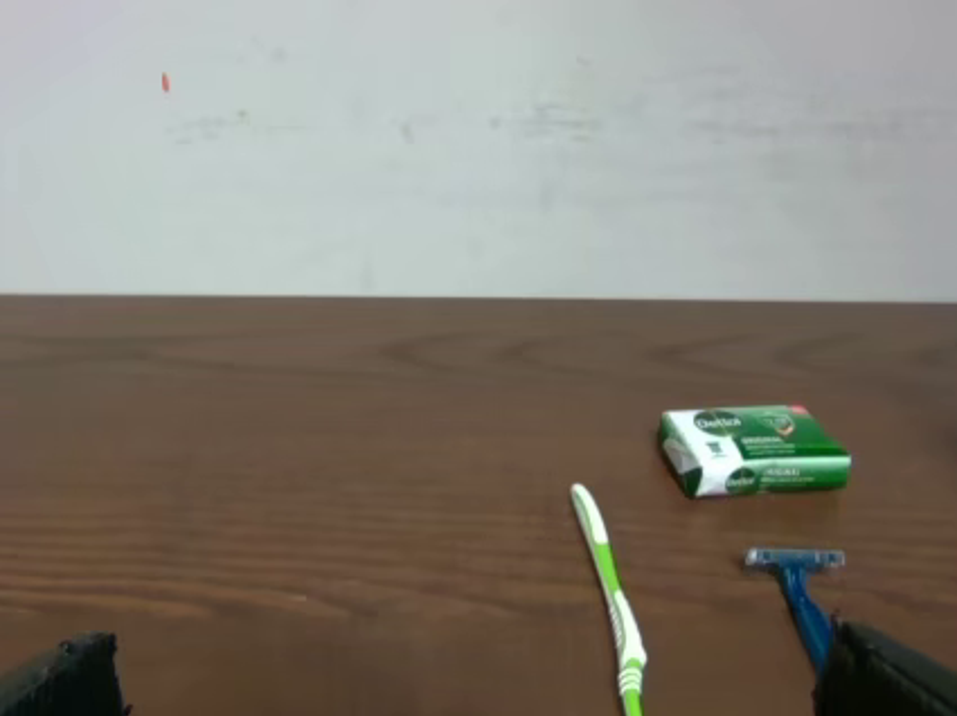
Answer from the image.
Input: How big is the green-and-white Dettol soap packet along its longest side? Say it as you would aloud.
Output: nine centimetres
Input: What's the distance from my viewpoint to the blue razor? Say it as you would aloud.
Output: thirty-four centimetres
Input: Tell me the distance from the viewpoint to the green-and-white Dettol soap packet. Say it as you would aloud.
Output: thirty-nine centimetres
